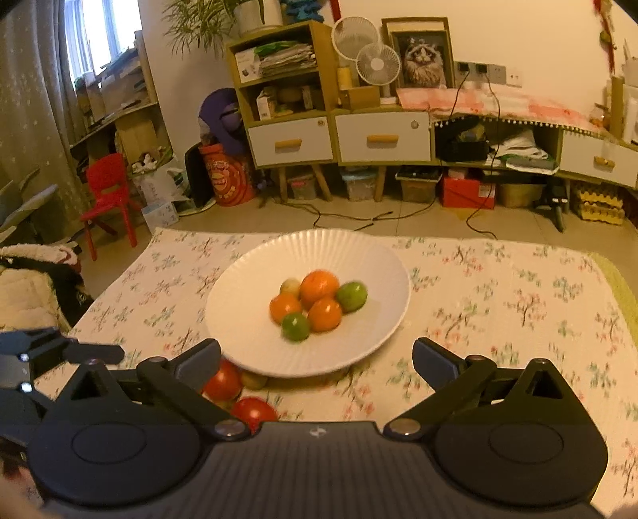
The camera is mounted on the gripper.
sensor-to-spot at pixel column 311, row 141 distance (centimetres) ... 110.7
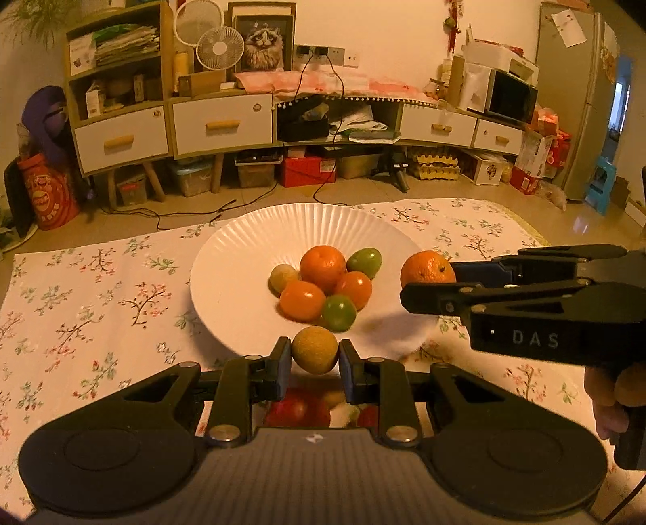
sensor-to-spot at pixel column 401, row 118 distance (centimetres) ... 110.1
